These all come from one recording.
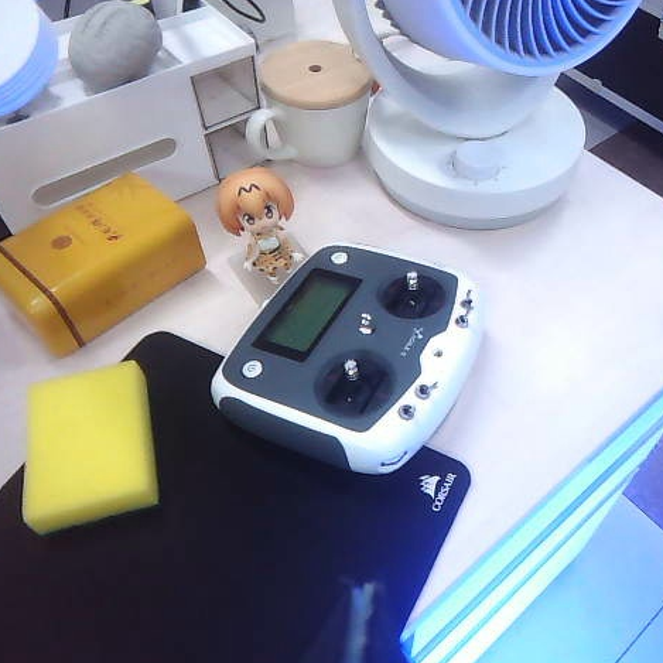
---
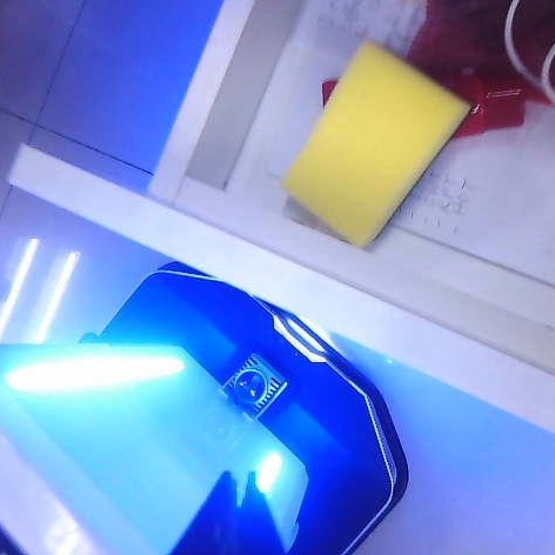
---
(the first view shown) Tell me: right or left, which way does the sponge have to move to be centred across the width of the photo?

right

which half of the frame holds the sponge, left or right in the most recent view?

right

